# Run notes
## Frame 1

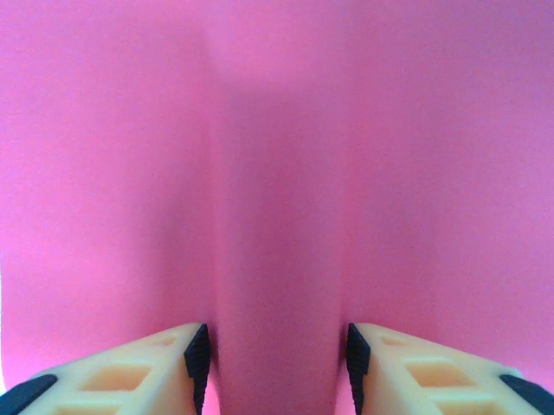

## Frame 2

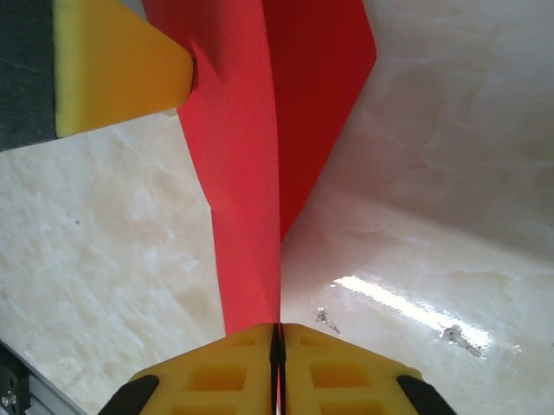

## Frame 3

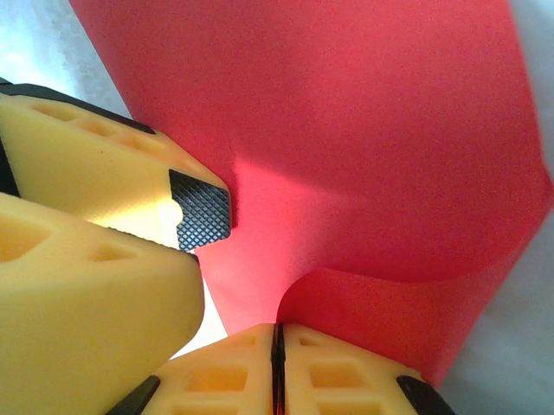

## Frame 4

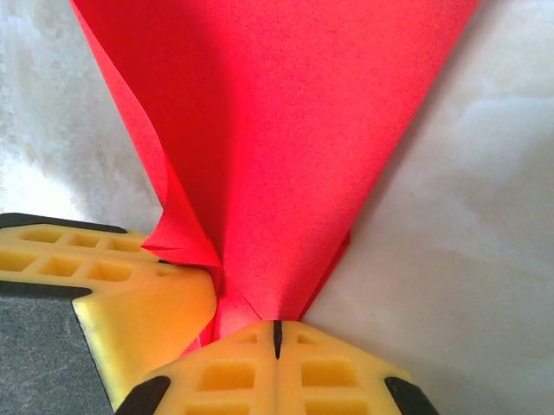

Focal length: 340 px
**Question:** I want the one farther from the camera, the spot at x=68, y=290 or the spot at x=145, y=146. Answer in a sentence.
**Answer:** Comparing the spot at x=68, y=290 with the spot at x=145, y=146, the object at greater depth is the spot at x=145, y=146.

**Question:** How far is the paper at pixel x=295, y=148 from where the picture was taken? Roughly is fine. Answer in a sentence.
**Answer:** The paper at pixel x=295, y=148 is at a depth of 8 centimeters.

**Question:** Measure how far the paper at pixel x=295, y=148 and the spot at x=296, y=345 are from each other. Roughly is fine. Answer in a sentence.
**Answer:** The actual distance between the paper at pixel x=295, y=148 and the spot at x=296, y=345 is close to 4 centimeters.

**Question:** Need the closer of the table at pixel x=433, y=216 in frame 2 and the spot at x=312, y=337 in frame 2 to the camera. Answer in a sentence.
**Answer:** From the camera's viewpoint, the closer of the table at pixel x=433, y=216 in frame 2 and the spot at x=312, y=337 in frame 2 is the spot at x=312, y=337 in frame 2.

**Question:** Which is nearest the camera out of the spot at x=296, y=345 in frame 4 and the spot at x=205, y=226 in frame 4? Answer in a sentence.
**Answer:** Measured from the camera, the closer of the spot at x=296, y=345 in frame 4 and the spot at x=205, y=226 in frame 4 is the spot at x=296, y=345 in frame 4.

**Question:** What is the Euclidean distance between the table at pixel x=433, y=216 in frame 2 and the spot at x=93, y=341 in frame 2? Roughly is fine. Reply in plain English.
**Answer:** Straight-line distance, the table at pixel x=433, y=216 in frame 2 to the spot at x=93, y=341 in frame 2: 26 centimeters.

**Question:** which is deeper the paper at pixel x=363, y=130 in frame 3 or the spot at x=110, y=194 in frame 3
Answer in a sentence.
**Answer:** Between the paper at pixel x=363, y=130 in frame 3 and the spot at x=110, y=194 in frame 3, the greater distance from the camera belongs to the spot at x=110, y=194 in frame 3.

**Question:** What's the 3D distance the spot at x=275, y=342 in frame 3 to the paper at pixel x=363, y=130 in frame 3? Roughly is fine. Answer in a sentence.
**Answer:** The straight-line distance between the spot at x=275, y=342 in frame 3 and the paper at pixel x=363, y=130 in frame 3 is 5 centimeters.

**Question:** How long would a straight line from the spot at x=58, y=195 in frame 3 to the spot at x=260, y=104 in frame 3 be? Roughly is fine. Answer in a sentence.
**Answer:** The spot at x=58, y=195 in frame 3 and the spot at x=260, y=104 in frame 3 sit about 6 centimeters from each other.

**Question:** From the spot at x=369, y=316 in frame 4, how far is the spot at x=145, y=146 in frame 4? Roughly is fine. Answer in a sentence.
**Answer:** The estimated distance from the spot at x=145, y=146 in frame 4 to the spot at x=369, y=316 in frame 4 is 8 centimeters.

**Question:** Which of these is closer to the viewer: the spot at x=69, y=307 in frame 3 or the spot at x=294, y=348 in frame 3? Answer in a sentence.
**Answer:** Looking at the spot at x=69, y=307 in frame 3 and the spot at x=294, y=348 in frame 3, the camera sits closer to the spot at x=69, y=307 in frame 3.

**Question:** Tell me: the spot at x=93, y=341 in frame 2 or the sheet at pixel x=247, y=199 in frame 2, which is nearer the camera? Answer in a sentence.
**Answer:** Comparing the spot at x=93, y=341 in frame 2 with the sheet at pixel x=247, y=199 in frame 2, the nearer to the camera is the sheet at pixel x=247, y=199 in frame 2.

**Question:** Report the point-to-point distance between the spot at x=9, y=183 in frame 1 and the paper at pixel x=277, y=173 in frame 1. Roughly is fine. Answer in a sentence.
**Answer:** The spot at x=9, y=183 in frame 1 and the paper at pixel x=277, y=173 in frame 1 are 7 centimeters apart.

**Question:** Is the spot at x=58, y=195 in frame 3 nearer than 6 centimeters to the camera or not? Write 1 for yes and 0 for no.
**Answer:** 0

